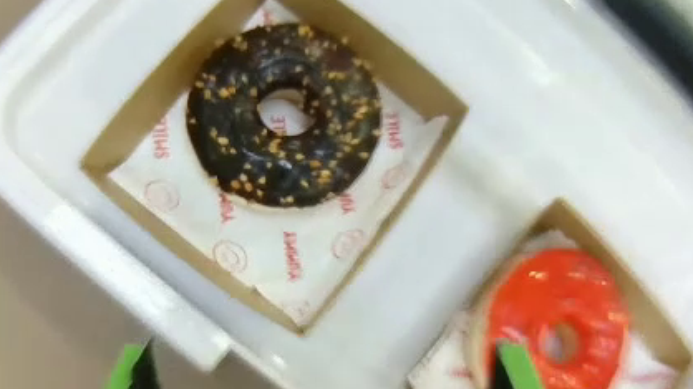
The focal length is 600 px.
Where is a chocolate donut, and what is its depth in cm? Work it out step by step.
Position in the image: (271, 169)
Edges: (186, 115), (380, 115)
Size in pixels = 380 - 186 = 194 px
Real size: about 9.0 cm
Distance from the camera = focal length * real size / size in pixels = 600 * 9.0 / 194 = 27.8 cm
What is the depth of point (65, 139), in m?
0.278
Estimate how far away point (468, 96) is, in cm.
32.4
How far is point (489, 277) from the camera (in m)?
0.306
